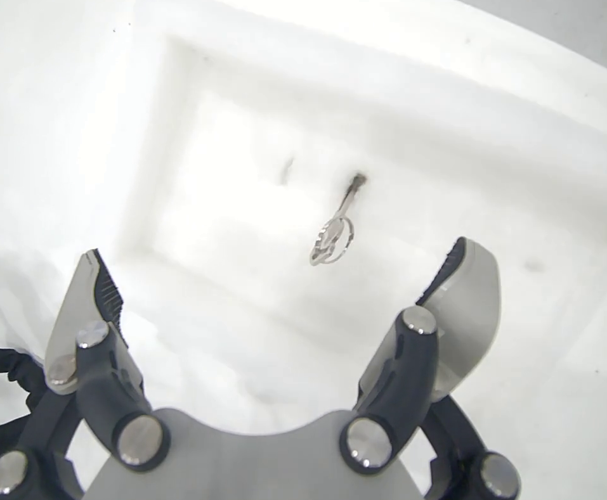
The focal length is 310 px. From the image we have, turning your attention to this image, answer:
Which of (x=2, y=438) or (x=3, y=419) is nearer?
(x=2, y=438)

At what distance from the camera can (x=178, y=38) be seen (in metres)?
0.165

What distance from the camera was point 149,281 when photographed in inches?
8.30

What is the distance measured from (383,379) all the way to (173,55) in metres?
0.201

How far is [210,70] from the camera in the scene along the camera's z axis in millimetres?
164

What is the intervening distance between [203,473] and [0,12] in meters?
0.326

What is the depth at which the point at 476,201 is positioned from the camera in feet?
0.507

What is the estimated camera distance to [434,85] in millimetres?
150

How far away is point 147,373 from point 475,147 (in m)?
0.271

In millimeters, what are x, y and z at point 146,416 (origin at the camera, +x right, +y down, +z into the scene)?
(-32, 34, 58)

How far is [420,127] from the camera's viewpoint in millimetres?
153

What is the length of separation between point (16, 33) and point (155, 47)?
123 millimetres

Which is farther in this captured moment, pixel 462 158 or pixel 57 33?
pixel 57 33

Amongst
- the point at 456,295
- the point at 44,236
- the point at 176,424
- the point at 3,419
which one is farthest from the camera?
the point at 3,419

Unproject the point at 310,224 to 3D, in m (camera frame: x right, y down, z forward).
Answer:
(0.002, -0.014, 0.170)

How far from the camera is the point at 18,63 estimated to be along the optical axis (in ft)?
0.603

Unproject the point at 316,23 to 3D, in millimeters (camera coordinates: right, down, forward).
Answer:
(7, -118, 151)

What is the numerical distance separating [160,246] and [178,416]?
162 mm

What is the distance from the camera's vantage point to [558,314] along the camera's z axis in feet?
0.526

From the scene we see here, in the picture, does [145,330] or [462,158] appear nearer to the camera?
[462,158]

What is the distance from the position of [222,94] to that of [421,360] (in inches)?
6.30

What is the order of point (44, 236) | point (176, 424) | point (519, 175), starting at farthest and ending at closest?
1. point (44, 236)
2. point (519, 175)
3. point (176, 424)

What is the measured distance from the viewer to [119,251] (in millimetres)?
209
